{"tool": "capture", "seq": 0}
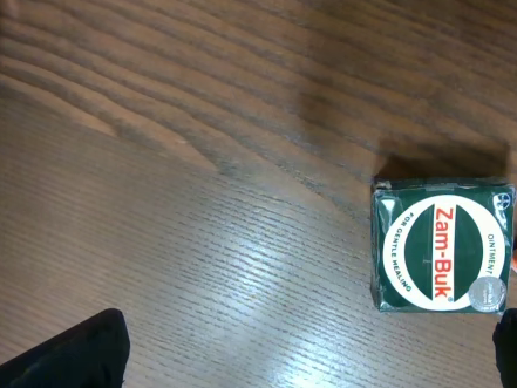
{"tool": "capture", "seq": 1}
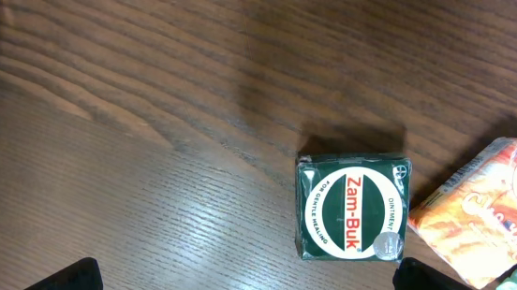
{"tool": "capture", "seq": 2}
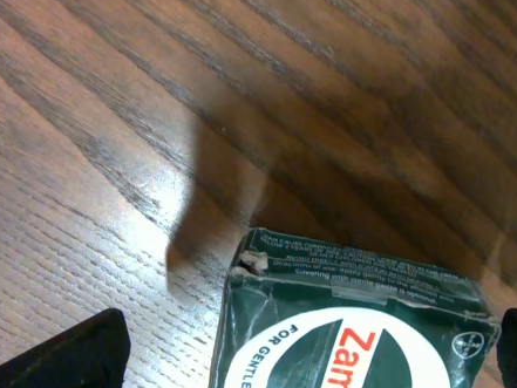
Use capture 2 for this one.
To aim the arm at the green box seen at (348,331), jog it 1.0 cm right and 0.7 cm up.
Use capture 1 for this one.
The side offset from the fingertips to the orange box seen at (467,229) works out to 12.5 cm right.
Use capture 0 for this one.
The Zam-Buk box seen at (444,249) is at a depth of 17.4 cm.
